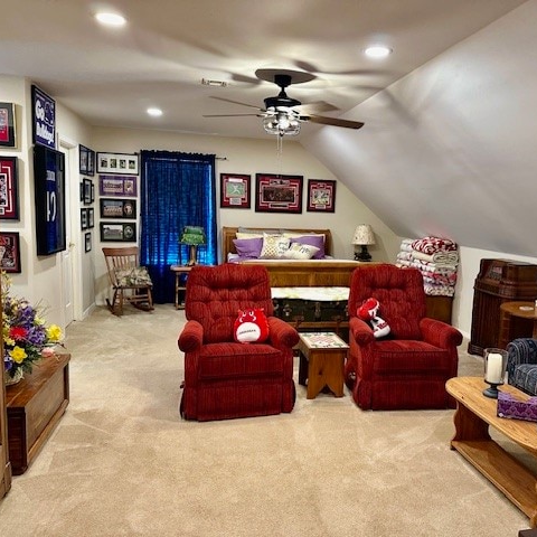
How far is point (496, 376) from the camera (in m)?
2.84
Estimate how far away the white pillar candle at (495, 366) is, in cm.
283.6
